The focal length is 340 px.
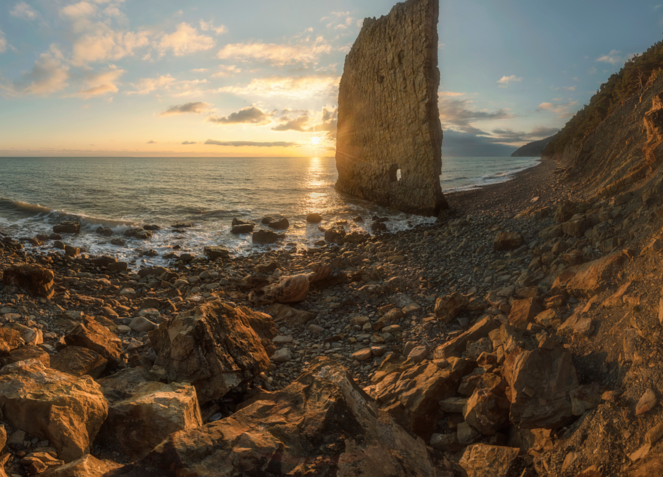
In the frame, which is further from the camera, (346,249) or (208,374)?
(346,249)

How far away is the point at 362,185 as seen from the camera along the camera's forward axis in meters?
26.3

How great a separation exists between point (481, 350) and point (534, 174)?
44.2 m

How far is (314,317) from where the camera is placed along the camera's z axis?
8.52 m

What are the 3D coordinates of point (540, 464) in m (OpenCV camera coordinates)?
(2.03, 2.19, 3.47)

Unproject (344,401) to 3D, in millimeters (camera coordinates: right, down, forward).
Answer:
(115, 1473, 3139)

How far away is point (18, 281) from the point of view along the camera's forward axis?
8.38 meters

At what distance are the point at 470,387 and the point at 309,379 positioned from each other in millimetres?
2399

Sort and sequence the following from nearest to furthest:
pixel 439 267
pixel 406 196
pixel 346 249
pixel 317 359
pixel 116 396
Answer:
1. pixel 116 396
2. pixel 317 359
3. pixel 439 267
4. pixel 346 249
5. pixel 406 196

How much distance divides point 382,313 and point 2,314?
321 inches

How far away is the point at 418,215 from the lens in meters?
20.7

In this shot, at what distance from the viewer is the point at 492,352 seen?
17.0 feet

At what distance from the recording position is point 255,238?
16.6 m

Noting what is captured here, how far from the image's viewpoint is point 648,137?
1151 centimetres

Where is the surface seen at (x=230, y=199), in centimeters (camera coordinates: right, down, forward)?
(-907, -349, 2997)

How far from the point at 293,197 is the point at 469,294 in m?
25.7

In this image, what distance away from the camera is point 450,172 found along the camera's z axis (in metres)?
64.1

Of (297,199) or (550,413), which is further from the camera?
(297,199)

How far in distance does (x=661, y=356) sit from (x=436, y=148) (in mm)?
17341

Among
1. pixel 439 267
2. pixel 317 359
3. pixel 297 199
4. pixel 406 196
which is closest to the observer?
pixel 317 359

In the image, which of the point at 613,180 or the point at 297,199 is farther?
the point at 297,199

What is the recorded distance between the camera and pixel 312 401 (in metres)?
3.26

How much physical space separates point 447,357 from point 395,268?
5.79 meters
